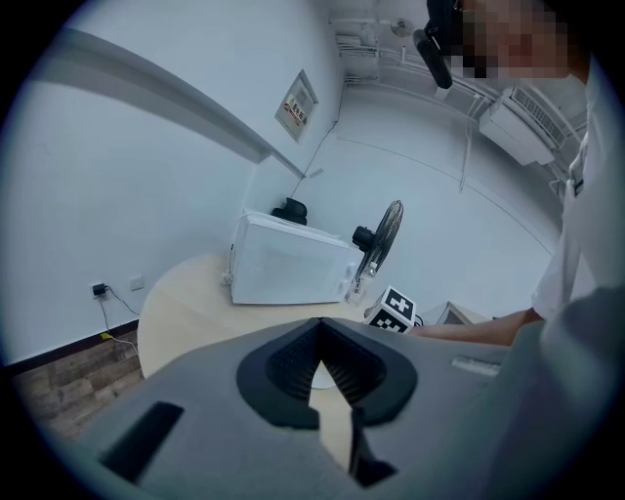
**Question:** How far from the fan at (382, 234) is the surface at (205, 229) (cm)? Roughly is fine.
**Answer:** 139 cm

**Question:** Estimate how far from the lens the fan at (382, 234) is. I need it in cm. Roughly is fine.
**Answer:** 115 cm

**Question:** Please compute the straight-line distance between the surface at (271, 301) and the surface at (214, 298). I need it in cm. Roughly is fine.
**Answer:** 18 cm

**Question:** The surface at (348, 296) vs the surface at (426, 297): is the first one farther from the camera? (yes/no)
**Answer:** no

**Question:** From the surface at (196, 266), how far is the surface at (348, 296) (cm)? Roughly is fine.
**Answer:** 68 cm

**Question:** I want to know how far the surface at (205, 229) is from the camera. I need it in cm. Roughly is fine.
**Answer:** 96 cm

